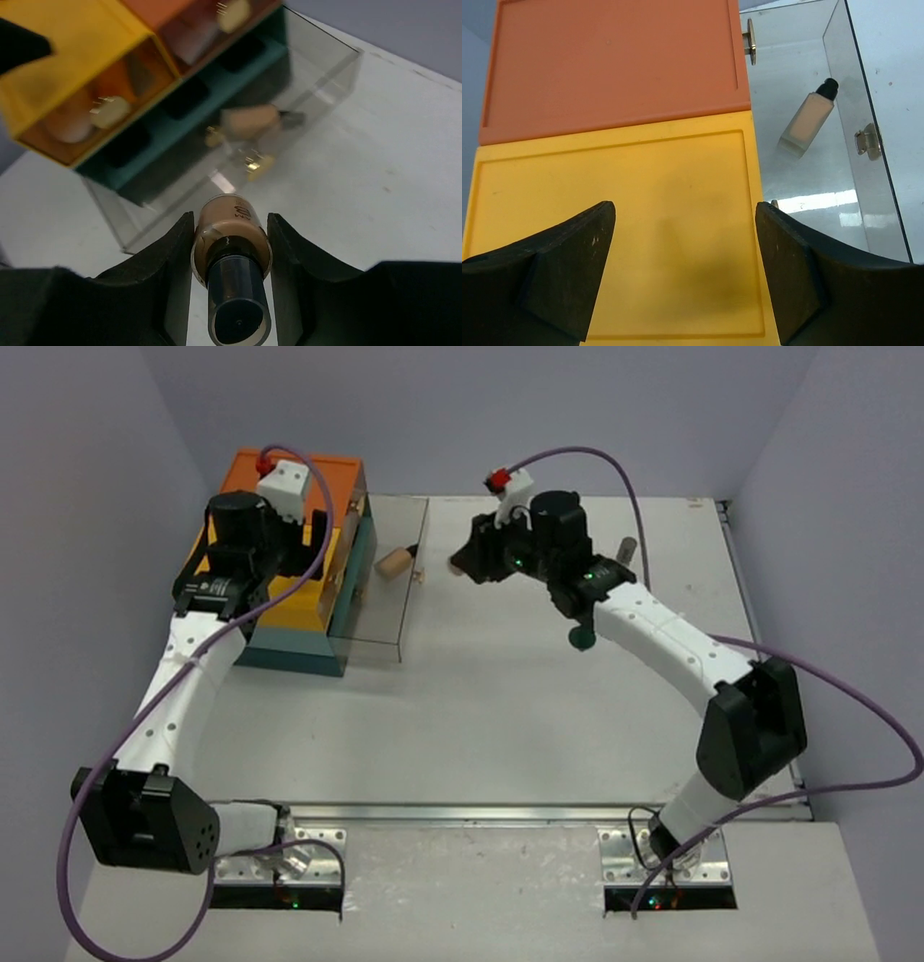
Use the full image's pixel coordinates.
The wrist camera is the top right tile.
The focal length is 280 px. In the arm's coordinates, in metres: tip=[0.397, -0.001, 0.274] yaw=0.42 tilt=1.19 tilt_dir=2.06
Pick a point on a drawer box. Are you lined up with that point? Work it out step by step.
Drawer box: pixel (671, 216)
Spot straight below the gripper: (698, 220)
Error right in the picture ≈ -0.019 m
Error up in the picture ≈ 0.003 m
Picture right, in the arm's axes = (cos(yaw), sin(yaw)) = (cos(0.42), sin(0.42)) = (0.913, 0.408)
Picture up, in the arm's axes = (-sin(yaw), cos(yaw)) = (-0.408, 0.913)
Move = error right × picture right + error up × picture up = -0.019 × (0.913, 0.408) + 0.003 × (-0.408, 0.913) = (-0.019, -0.005) m
New position = tip + move = (0.397, -0.001) + (-0.019, -0.005) = (0.378, -0.006) m
Length of the move = √((-0.019)² + (-0.005)²) = 0.01965 m
Lined up (within 0.02 m)? 0.01965 < 0.02, so yes
